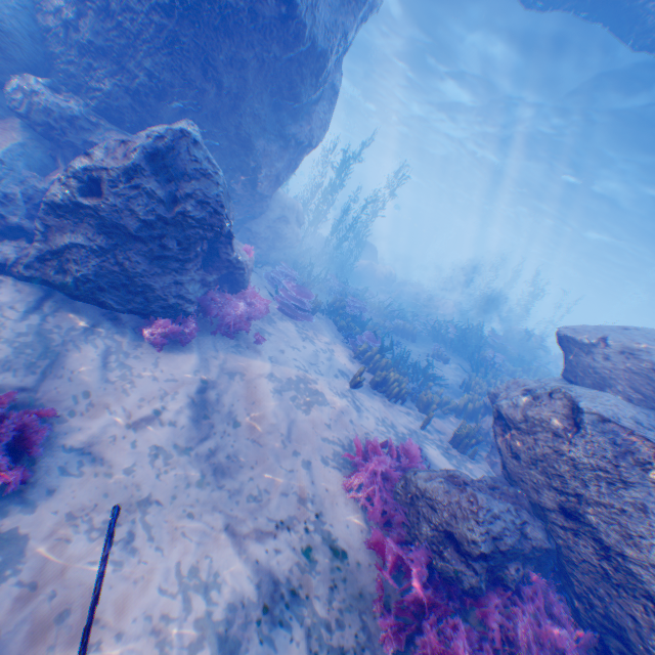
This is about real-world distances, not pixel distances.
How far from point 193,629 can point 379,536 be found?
273 centimetres

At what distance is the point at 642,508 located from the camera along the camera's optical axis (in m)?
4.11

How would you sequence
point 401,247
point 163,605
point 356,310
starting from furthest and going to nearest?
point 401,247
point 356,310
point 163,605

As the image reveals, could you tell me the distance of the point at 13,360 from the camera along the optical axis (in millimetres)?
5062

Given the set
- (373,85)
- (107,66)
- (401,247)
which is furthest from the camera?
(401,247)

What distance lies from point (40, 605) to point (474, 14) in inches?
799

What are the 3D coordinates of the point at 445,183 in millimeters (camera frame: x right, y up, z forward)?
(14674, 17851, 40656)

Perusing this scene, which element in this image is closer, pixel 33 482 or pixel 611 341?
pixel 33 482

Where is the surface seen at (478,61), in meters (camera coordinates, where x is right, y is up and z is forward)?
(7.28, 12.80, 15.79)

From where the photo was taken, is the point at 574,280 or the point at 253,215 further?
the point at 574,280

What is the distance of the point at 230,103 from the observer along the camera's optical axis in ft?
25.9

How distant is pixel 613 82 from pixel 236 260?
1578 centimetres

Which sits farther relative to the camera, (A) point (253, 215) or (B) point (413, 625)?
(A) point (253, 215)

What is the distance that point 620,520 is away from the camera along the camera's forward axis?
166 inches

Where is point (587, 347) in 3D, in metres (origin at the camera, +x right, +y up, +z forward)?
(5.56, -0.43, 6.99)

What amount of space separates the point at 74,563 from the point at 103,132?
8117 millimetres

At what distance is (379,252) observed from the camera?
41969mm

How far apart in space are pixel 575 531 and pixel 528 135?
22.1 meters

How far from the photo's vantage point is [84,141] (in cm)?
713

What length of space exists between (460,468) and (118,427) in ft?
23.5

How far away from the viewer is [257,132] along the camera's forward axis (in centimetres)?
873

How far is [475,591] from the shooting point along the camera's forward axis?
4672 millimetres

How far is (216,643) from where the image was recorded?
3439 millimetres
